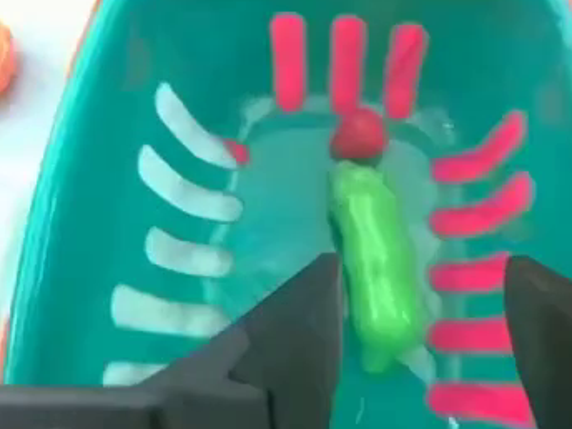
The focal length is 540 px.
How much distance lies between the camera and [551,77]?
0.577ft

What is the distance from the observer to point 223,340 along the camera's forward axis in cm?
7.4

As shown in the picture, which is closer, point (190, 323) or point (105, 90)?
point (105, 90)

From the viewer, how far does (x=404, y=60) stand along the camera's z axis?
242 mm

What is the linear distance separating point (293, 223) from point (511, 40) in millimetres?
123

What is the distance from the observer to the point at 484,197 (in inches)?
9.13

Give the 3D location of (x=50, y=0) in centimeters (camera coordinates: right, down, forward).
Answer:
(-11.9, -11.0, 29.5)

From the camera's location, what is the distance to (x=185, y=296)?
24.3cm

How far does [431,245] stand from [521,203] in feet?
0.180

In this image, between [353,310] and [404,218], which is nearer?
[353,310]

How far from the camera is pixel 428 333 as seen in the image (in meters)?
0.234

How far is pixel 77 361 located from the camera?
0.176 metres

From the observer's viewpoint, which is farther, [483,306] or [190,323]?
[190,323]

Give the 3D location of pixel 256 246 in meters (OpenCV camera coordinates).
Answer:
(-0.012, 0.015, 0.252)

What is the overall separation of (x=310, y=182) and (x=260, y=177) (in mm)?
24

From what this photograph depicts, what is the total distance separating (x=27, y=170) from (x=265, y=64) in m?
0.122

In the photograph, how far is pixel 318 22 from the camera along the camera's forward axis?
23.3cm

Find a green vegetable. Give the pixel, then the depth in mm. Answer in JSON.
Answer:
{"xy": [378, 266], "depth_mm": 218}
